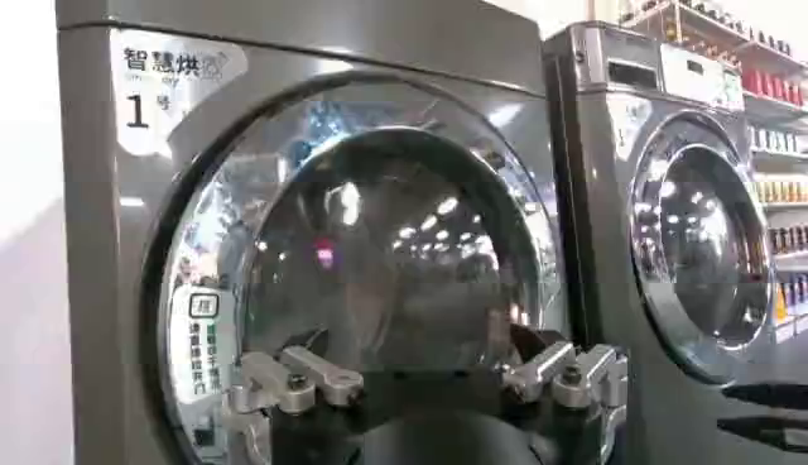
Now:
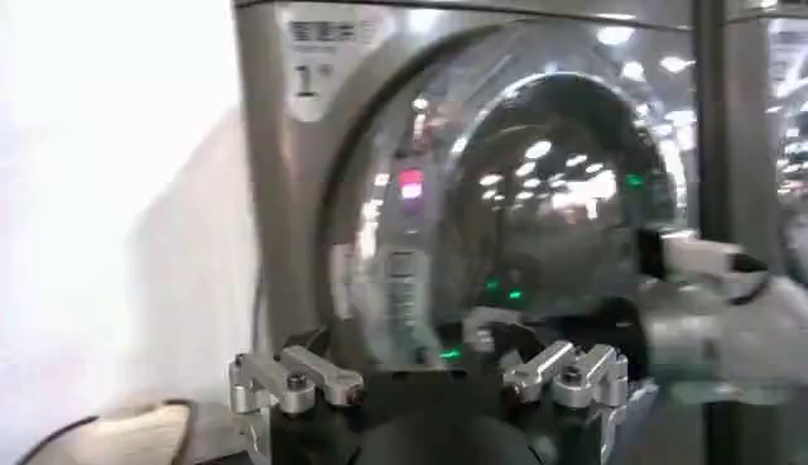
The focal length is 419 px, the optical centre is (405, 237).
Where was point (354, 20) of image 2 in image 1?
[198, 55]
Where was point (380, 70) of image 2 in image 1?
[227, 108]
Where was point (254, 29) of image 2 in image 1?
[81, 53]
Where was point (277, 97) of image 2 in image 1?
[105, 127]
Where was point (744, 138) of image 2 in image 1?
[599, 196]
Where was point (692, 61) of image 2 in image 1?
[547, 125]
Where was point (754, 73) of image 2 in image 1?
[601, 140]
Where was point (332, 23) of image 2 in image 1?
[173, 55]
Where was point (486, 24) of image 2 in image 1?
[344, 73]
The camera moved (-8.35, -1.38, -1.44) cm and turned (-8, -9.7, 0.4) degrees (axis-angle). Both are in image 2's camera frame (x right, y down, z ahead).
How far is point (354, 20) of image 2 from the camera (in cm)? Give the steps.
Same point in image 1: (198, 55)
Lens distortion: small
With the camera's turn undone = (198, 55) rotated by (8, 9.7, -0.4) degrees = (268, -3)
Disparity in x = 268 - 354 = -86 px
Pixels from centre = 268 - 405 = -137 px
Depth = (focal length * move right - pixels from centre * move ahead) / disparity = (419 * (-8.35) - (-137) * (-1.44)) / (-86) = (-3498.65 - 197.28) / (-86) = -3695.93 / (-86) = 43.0 cm
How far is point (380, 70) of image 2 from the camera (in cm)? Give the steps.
Same point in image 1: (227, 108)
Lens distortion: small
With the camera's turn undone = (227, 108) rotated by (8, 9.7, -0.4) degrees = (298, 51)
Disparity in x = 298 - 380 = -82 px
Pixels from centre = 298 - 405 = -107 px
Depth = (focal length * move right - pixels from centre * move ahead) / disparity = (419 * (-8.35) - (-107) * (-1.44)) / (-82) = (-3498.65 - 154.08) / (-82) = -3652.73 / (-82) = 44.5 cm
